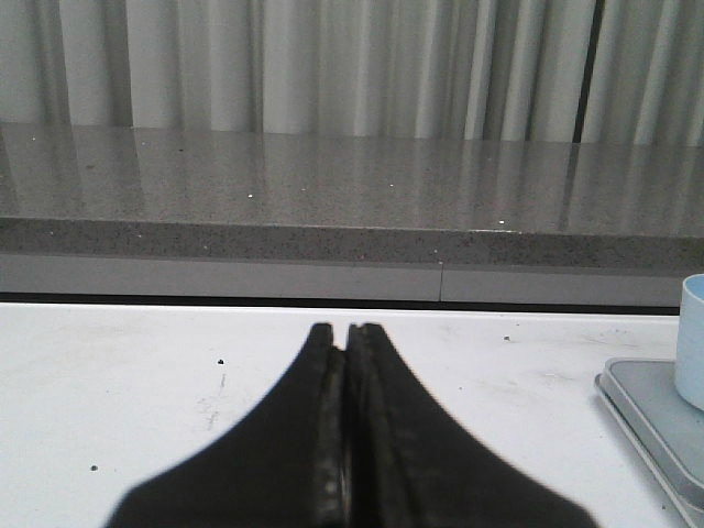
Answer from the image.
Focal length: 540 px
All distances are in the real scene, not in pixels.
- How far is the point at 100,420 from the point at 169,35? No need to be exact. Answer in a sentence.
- The point at 100,420 and the point at 169,35 sit about 0.81 meters from each other.
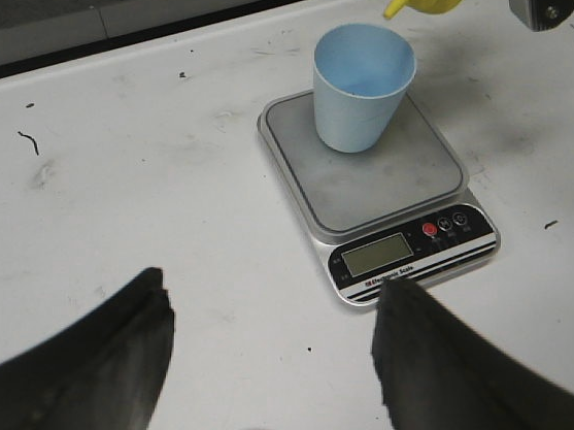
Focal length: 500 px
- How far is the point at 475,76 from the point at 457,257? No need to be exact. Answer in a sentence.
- The point at 475,76 and the point at 457,257 sit about 0.23 meters from each other.
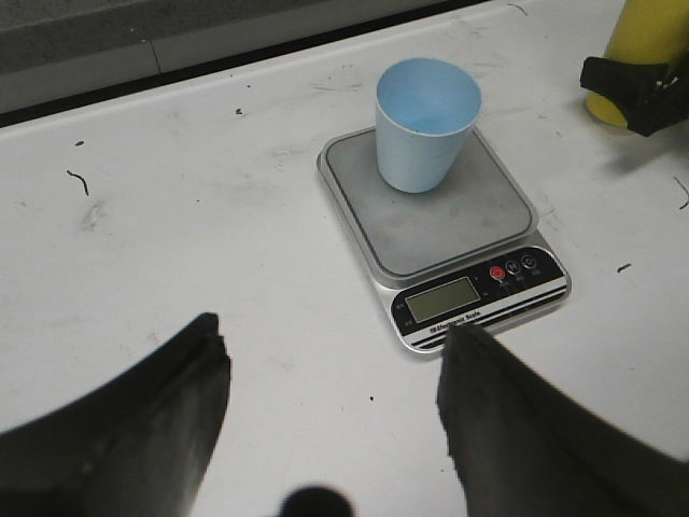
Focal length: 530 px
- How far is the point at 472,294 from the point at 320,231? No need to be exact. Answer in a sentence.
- The point at 472,294 and the point at 320,231 sit about 0.14 meters from each other.
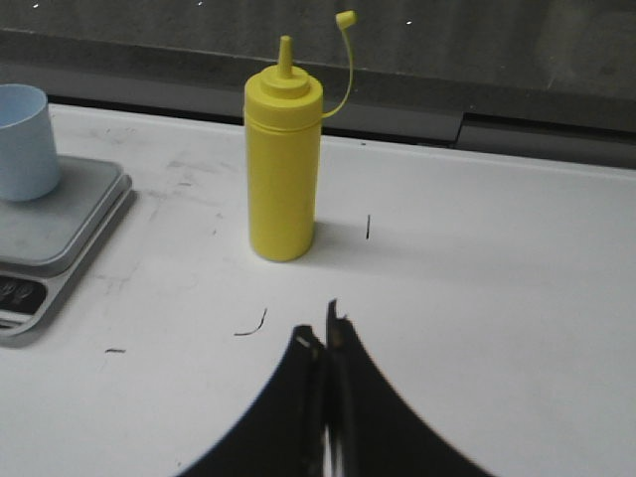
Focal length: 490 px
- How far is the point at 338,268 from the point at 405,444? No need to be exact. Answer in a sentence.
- The point at 338,268 and the point at 405,444 sit about 0.40 meters from each other.
